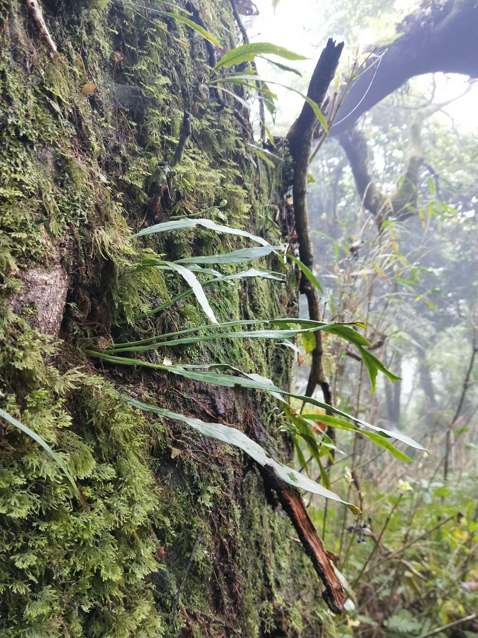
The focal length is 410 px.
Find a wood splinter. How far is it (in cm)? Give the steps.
Pixel: (308, 540)
Endpoints: (266, 466), (343, 612)
Span in the image = √((343 − 266)² + (612 − 466)²) = 165 px
Actual span ≈ 17.0 cm
Distance = focal length × actual span / span in the image = 410 × 17.0 / 165 = 42.2 cm
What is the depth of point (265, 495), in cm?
45.2
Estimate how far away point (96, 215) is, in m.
0.35
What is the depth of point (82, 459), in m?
0.29
